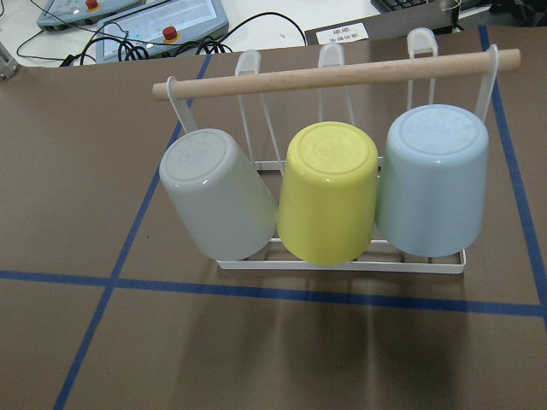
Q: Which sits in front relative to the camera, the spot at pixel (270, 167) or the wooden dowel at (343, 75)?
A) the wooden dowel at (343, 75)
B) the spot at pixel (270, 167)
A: A
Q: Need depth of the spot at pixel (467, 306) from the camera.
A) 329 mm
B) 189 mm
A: A
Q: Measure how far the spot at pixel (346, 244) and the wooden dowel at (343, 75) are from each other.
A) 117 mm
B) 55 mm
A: A
